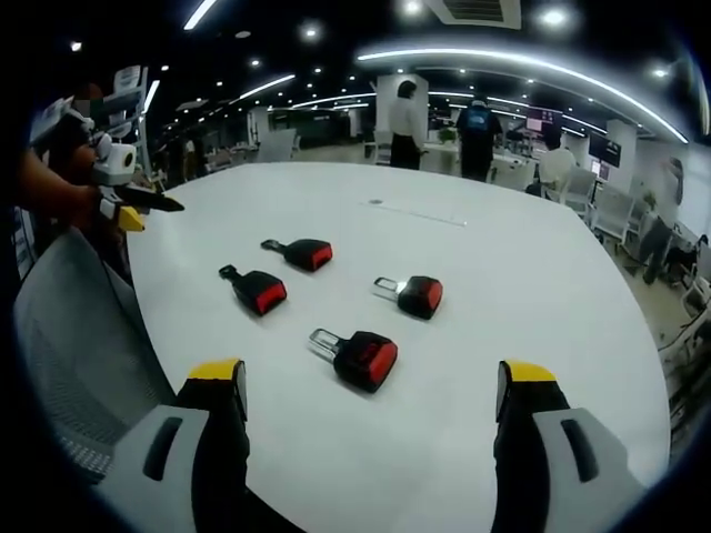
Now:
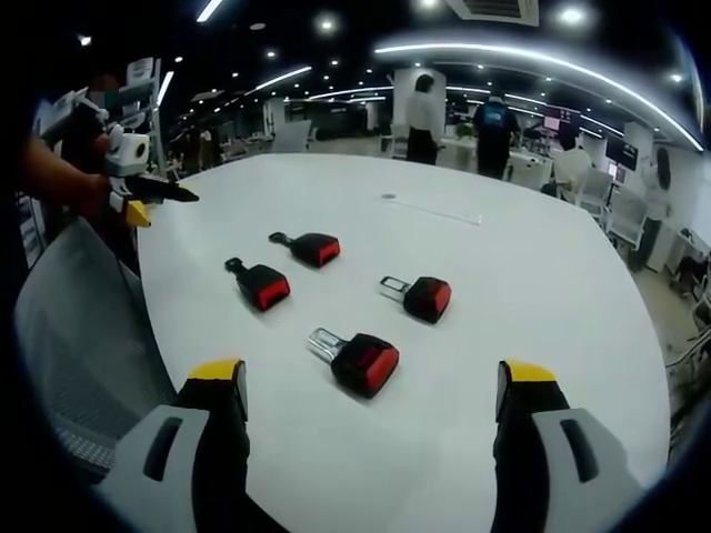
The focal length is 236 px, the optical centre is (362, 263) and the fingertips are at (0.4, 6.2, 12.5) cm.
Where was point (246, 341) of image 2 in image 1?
[244, 345]
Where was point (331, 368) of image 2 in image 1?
[333, 365]
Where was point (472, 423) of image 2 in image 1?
[472, 419]
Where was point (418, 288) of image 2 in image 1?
[411, 287]
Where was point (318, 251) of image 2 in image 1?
[311, 256]
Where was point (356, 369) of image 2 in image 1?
[358, 365]
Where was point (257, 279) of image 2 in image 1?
[253, 284]
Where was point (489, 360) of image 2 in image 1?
[483, 355]
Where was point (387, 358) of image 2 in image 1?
[387, 352]
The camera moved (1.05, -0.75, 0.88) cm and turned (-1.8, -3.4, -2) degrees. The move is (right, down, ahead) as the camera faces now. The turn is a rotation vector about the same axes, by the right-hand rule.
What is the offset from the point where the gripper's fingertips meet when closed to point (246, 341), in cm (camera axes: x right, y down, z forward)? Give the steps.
Same point in image 1: (244, 345)
Lens distortion: noticeable, but triangulation still works here
With the camera's turn undone = (244, 345) rotated by (1.8, 3.4, 2) degrees = (260, 331)
Shift in x = 260 - 246 = 14 px
Pixels from centre = 260 - 362 = -102 px
Depth = (focal length · move right - pixels from centre · move ahead) / shift = (236 · 1.05 - (-102) · 0.88) / 14 = (247.8 - (-89.76)) / 14 = 337.56 / 14 = 24.1 cm
Right of the camera ≈ -13.7 cm
Down from the camera ≈ 9.2 cm
Offset = (right, down, depth) - fingertips = (-13.7, 9.2, 24.1) - (0.4, 6.2, 12.5) = (-14.1, 3.0, 11.6) cm
Between the fingers? no
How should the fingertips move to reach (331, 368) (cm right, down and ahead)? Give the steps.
Same point in image 1: (333, 365)
Lens distortion: small
With the camera's turn undone = (333, 365) rotated by (1.8, 3.4, 2) degrees = (344, 355)
Shift in x = 344 - 331 = 13 px
Pixels from centre = 344 - 362 = -18 px
Depth = (focal length · move right - pixels from centre · move ahead) / shift = (236 · 1.05 - (-18) · 0.88) / 13 = (247.8 - (-15.84)) / 13 = 263.64 / 13 = 20.3 cm
Right of the camera ≈ -2.9 cm
Down from the camera ≈ 9.8 cm
Offset = (right, down, depth) - fingertips = (-2.9, 9.8, 20.3) - (0.4, 6.2, 12.5) = (-3.3, 3.6, 7.8) cm
Between the fingers? no
